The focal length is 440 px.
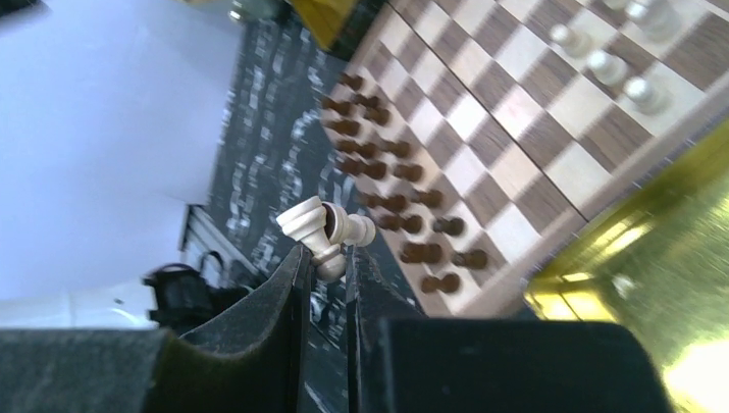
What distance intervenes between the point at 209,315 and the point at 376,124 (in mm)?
309

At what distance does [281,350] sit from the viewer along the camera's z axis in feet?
0.251

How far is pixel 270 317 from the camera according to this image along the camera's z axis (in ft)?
0.278

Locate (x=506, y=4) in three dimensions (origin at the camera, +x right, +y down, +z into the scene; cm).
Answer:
(10.3, -14.8, 32.3)

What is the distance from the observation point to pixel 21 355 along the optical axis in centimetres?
3.2

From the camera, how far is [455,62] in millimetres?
355

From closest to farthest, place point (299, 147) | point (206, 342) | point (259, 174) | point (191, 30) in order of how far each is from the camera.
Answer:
point (206, 342)
point (299, 147)
point (259, 174)
point (191, 30)

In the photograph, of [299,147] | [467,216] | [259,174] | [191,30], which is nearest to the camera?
[467,216]

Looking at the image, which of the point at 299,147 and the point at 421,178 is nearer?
the point at 421,178

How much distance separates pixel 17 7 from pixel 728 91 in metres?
0.354

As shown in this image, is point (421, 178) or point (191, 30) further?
point (191, 30)

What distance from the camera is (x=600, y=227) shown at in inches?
9.59

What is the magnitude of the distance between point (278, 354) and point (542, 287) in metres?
0.233

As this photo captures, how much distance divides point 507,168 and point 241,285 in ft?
1.564

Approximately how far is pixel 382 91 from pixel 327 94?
0.130 m

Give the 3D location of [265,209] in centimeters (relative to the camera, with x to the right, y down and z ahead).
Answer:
(-14.0, 0.4, 62.3)

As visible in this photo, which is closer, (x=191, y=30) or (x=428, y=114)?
(x=428, y=114)

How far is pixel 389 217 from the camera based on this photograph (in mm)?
350

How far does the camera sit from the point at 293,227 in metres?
0.142

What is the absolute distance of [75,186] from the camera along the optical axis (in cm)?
71.3

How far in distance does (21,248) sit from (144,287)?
1.151ft

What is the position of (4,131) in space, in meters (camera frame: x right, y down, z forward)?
(-0.532, -0.112, 0.631)

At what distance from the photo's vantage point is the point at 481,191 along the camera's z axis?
0.327m
